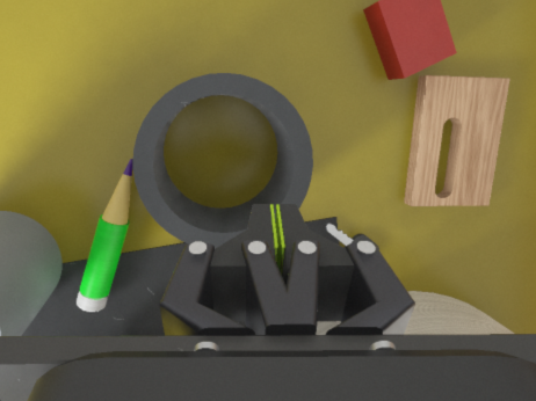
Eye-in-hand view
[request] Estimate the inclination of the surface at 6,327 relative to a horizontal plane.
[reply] 90°
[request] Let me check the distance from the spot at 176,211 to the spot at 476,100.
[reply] 209mm
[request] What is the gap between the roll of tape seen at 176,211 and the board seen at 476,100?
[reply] 84mm
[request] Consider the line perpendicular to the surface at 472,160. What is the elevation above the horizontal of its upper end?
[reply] 90°
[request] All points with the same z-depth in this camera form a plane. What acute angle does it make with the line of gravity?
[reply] 72°
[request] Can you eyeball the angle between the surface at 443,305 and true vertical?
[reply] 3°
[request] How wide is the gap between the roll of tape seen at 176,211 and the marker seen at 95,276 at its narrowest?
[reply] 7mm
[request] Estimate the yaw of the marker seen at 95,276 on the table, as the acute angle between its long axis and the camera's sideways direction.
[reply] 71°
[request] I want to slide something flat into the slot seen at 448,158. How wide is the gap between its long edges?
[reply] 13mm
